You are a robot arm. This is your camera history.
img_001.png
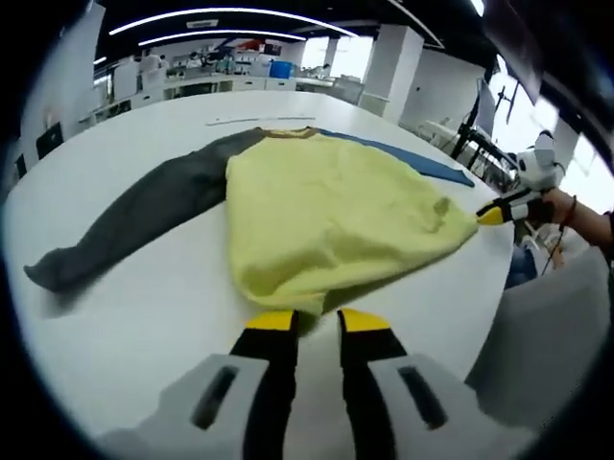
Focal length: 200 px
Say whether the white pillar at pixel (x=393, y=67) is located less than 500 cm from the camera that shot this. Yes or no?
yes
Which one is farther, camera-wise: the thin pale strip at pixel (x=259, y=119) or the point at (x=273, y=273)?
the thin pale strip at pixel (x=259, y=119)
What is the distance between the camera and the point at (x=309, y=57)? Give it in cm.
490.3 cm
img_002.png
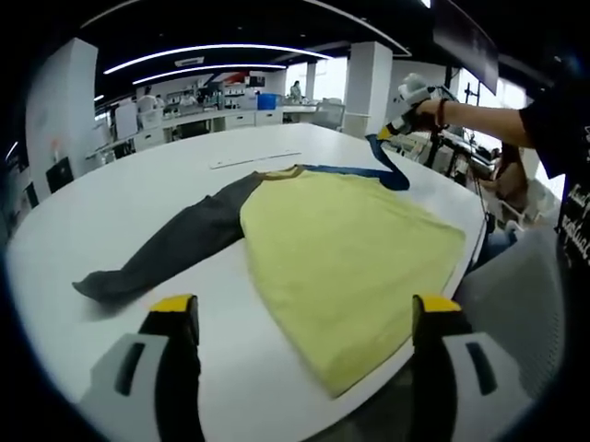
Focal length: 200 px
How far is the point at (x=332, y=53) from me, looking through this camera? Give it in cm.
439.3 cm
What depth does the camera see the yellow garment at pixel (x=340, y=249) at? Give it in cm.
26.9 cm
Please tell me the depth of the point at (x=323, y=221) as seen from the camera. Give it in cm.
31.9 cm
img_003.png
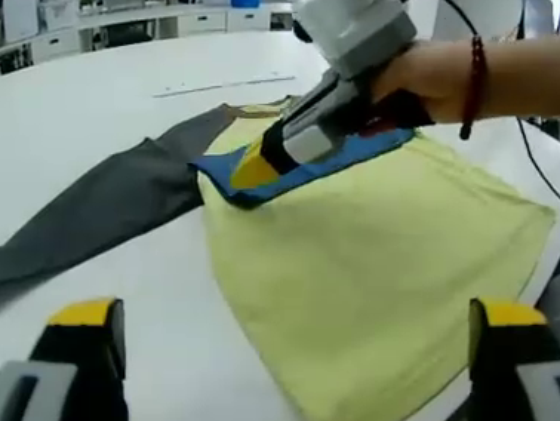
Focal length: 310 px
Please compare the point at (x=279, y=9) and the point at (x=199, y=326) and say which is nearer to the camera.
the point at (x=199, y=326)
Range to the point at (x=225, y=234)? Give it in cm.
25.7 cm
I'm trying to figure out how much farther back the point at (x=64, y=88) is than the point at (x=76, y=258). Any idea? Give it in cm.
32.7 cm
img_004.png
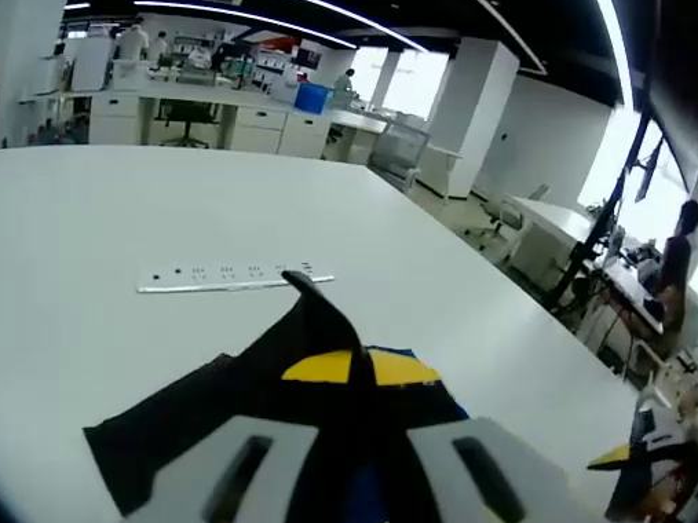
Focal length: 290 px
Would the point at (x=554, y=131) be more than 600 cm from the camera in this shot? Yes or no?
no
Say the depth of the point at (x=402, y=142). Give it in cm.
251.5 cm
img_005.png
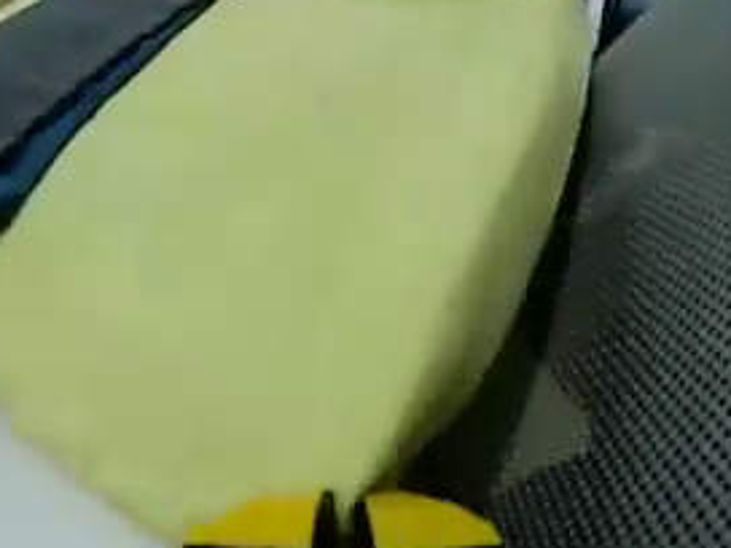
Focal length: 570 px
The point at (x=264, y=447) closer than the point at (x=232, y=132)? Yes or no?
yes
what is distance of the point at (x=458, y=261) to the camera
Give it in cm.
15.8 cm
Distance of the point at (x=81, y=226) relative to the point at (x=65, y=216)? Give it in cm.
1.1 cm
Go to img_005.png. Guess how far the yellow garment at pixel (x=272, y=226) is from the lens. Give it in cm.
19.4 cm
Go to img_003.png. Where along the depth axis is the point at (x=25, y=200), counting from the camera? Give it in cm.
26.5 cm
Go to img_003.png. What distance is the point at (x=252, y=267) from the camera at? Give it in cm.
23.5 cm
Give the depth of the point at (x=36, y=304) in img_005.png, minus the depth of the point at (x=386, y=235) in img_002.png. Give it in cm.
-13.0 cm
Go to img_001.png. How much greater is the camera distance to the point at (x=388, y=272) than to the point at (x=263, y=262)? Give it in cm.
3.3 cm
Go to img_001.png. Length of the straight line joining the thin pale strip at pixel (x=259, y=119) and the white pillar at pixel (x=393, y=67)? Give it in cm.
434.0 cm
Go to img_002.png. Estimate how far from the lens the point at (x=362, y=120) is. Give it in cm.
371.1 cm
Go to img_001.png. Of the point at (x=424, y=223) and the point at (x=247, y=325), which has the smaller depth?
the point at (x=247, y=325)
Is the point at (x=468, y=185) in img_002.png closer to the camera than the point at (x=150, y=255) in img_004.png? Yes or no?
no
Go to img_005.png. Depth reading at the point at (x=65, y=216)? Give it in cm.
19.8 cm
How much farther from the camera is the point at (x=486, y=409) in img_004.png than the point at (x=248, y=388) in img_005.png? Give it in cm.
15.0 cm
